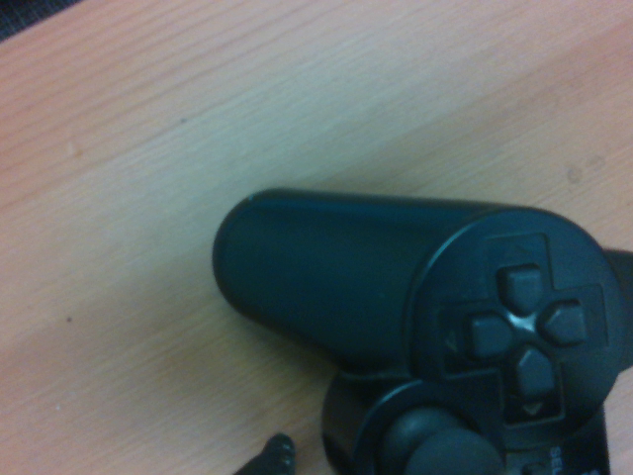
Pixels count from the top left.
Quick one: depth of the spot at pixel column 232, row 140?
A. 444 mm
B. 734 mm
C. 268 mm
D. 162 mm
D
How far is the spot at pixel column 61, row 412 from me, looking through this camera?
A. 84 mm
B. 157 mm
B
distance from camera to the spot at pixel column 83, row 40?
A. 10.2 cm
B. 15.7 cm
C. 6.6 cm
B
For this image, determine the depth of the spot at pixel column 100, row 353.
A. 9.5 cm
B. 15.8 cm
B
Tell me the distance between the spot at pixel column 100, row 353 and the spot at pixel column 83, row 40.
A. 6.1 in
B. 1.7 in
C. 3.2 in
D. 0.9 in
C
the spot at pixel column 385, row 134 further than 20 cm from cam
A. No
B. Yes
A
